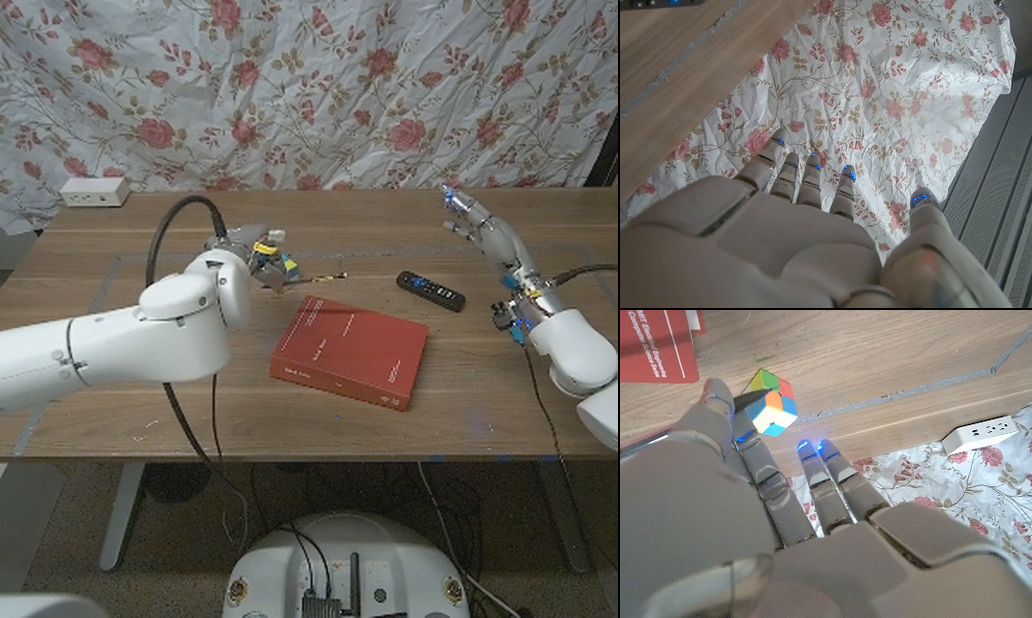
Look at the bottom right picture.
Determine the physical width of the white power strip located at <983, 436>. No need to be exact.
about 6 centimeters

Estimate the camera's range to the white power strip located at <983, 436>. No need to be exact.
about 53 centimeters

